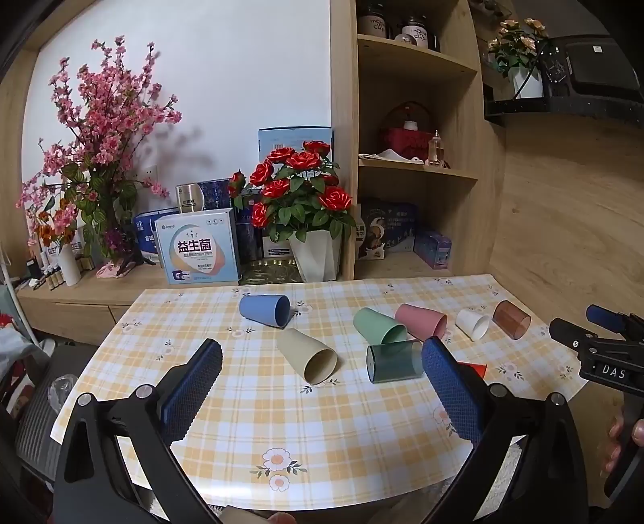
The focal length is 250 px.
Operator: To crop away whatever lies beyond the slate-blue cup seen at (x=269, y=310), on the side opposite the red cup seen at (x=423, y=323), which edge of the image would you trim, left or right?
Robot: Left.
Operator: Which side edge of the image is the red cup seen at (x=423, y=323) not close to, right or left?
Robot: Left.
